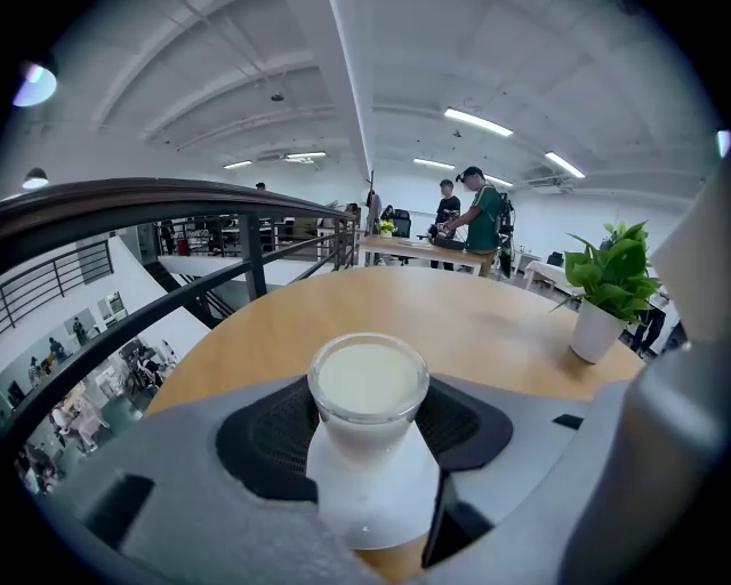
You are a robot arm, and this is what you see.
between the spot at (377, 134) and the spot at (299, 305) which is further from camera

the spot at (377, 134)

For this image, is the camera closer to the spot at (226, 311) or not, when compared with the spot at (282, 275)? Answer yes or no.

no

Along the viewing direction, how far away is the spot at (488, 321)?

29.5 cm

Please report the distance between the lens and the spot at (223, 279).

38.4 cm

For this image, determine the depth of the spot at (278, 318).

25.4 cm

